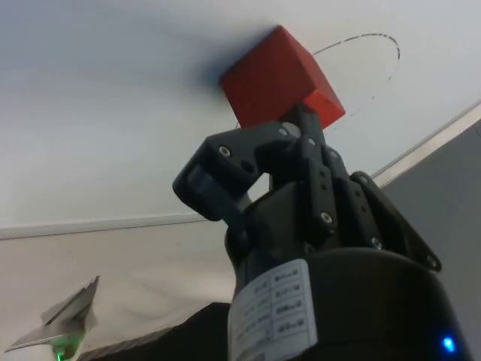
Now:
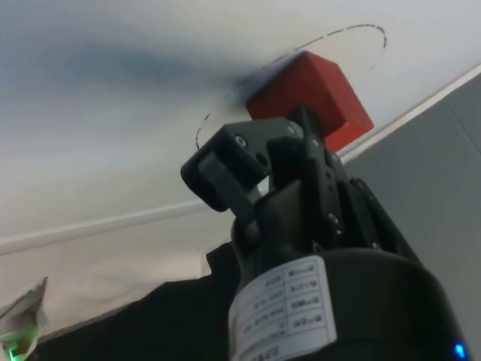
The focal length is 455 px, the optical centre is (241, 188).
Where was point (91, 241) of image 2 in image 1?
[138, 239]
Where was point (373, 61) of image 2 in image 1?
[390, 72]
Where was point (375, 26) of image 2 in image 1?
[387, 36]
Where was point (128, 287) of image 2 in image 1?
[169, 305]
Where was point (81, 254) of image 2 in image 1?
[129, 254]
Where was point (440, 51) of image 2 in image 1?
[456, 68]
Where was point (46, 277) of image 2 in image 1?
[98, 276]
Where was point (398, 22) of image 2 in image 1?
[407, 33]
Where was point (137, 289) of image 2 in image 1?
[178, 310]
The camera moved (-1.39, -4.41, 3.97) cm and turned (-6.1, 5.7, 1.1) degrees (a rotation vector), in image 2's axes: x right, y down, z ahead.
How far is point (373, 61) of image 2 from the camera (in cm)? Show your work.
In image 1: (390, 72)
Lens distortion: small
With the camera's turn undone = (390, 72) rotated by (6.1, -5.7, -1.1) degrees = (343, 20)
Shift in y = 20 − 61 = -41 px
Pixels from centre = 20 − 188 = -168 px
Depth = (focal length × move down − pixels from centre × move ahead) / shift = (455 × (-4.41) − (-168) × 3.97) / (-41) = (-2006.55 − (-666.96)) / (-41) = -1339.59 / (-41) = 32.7 cm
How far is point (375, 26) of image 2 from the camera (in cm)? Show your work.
In image 1: (387, 36)
Lens distortion: small
With the camera's turn undone = (387, 36) rotated by (6.1, -5.7, -1.1) degrees = (340, -18)
Shift in y = -18 − 26 = -44 px
Pixels from centre = -18 − 188 = -206 px
Depth = (focal length × move down − pixels from centre × move ahead) / shift = (455 × (-4.41) − (-206) × 3.97) / (-44) = (-2006.55 − (-817.82)) / (-44) = -1188.73 / (-44) = 27.0 cm
